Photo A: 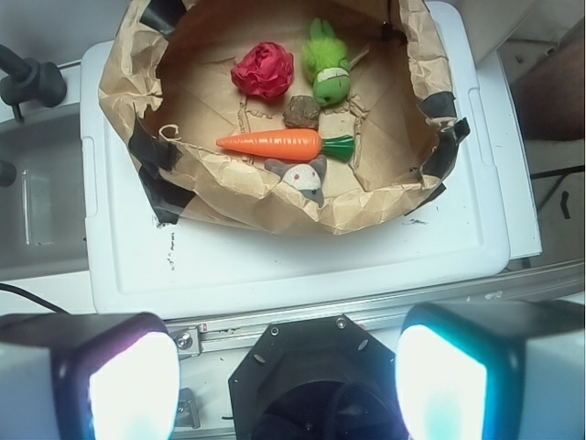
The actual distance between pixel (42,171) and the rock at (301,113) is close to 27.7 centimeters.
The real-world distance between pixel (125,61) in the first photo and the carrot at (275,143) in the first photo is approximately 13.3 centimeters.
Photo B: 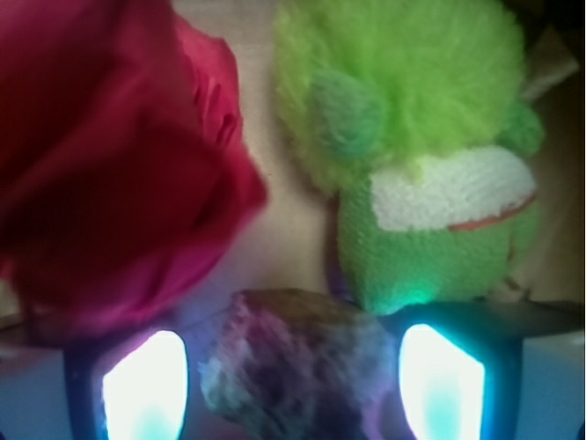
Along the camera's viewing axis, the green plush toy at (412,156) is 5.3 centimeters out.
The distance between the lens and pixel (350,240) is 6.3 centimeters.
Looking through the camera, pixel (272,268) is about 7.2 centimeters away.
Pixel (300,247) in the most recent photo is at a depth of 7.2 centimeters.
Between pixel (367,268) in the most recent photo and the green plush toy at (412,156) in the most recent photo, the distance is 2.3 centimeters.
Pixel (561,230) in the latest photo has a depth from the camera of 8.1 centimeters.
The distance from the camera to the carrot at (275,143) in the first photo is 27.6 centimeters.
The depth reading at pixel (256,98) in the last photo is 7.0 centimeters.
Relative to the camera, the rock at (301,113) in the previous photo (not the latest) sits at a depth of 27.9 centimeters.
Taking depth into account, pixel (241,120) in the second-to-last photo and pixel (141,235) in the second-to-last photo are 14.9 centimeters apart.
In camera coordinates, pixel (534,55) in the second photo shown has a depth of 7.3 centimeters.
